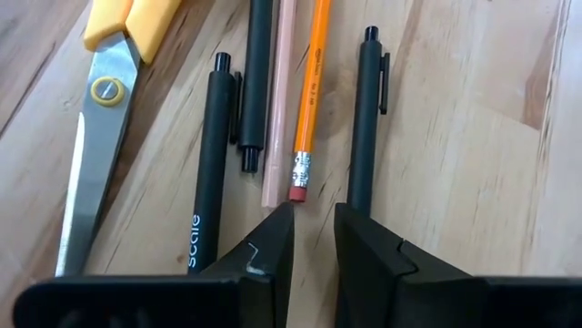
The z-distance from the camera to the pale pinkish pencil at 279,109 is 12.7 cm.
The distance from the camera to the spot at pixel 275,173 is 12.1 cm.
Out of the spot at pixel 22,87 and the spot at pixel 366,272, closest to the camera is the spot at pixel 366,272.
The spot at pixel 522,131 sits 15.5 cm from the camera.
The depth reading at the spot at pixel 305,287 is 11.8 cm.
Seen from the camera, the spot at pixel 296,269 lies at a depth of 11.9 cm.
